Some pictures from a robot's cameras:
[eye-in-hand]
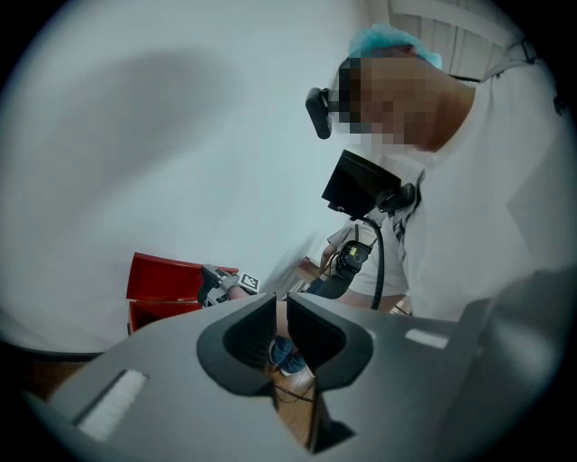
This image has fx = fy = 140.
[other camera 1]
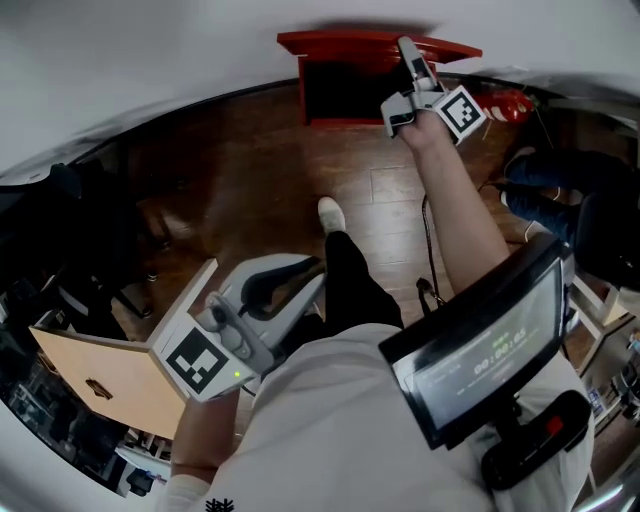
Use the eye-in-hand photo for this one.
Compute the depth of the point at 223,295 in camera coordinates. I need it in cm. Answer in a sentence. Its depth is about 28.0 cm.
